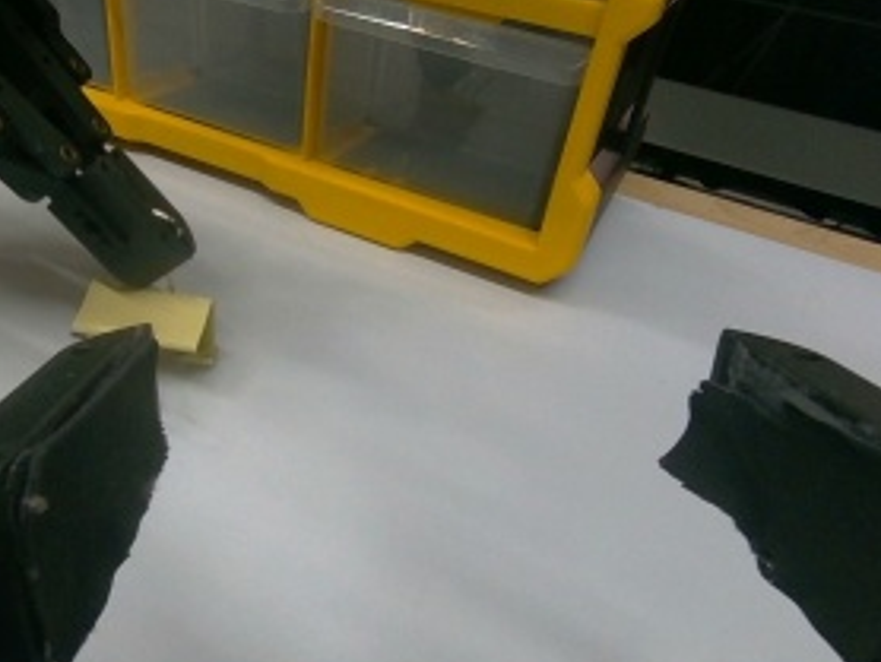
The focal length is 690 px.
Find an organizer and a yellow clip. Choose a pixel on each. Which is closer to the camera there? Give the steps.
Organizer: pixel (397, 83), depth ~ 29.6 cm
Yellow clip: pixel (115, 308), depth ~ 23.0 cm
Comparison: 23.0 < 29.6
Closer to the camera: yellow clip
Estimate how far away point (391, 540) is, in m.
0.194
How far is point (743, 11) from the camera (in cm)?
133.8
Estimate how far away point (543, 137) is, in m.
0.276
